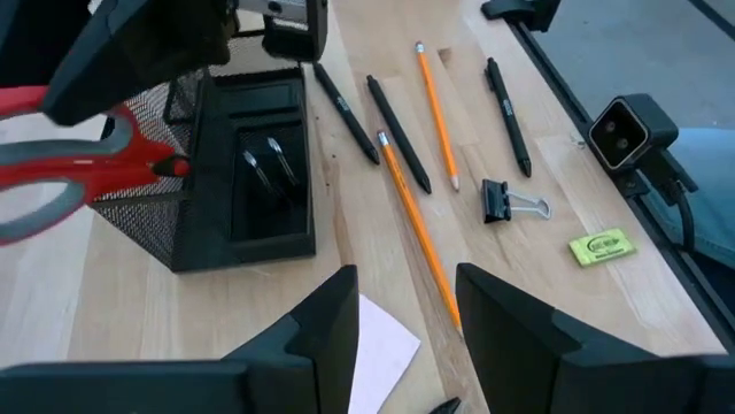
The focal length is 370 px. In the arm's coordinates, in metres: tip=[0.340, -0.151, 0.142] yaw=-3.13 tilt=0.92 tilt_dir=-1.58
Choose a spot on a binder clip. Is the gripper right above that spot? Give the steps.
Binder clip: at (504, 201)
Spot straight below the gripper: (382, 365)
Gap right in the image ≈ 0.093 m
Gap up in the image ≈ 0.115 m
Image right, in the arm's axes = (cos(yaw), sin(yaw)) = (cos(-3.13), sin(-3.13)) = (-1.000, -0.012)
Image up, in the arm's axes = (-sin(yaw), cos(yaw)) = (0.012, -1.000)
Move = gap right * image right + gap up * image up = 0.093 * (-1.000, -0.012) + 0.115 * (0.012, -1.000) = (-0.092, -0.116) m
Goal = tip + move = (0.340, -0.151) + (-0.092, -0.116) = (0.248, -0.267) m
Distance to move = sqrt((-0.092)^2 + (-0.116)^2) = 0.148 m
Lined up (within 0.02 m)? 0.148 >= 0.02, so no
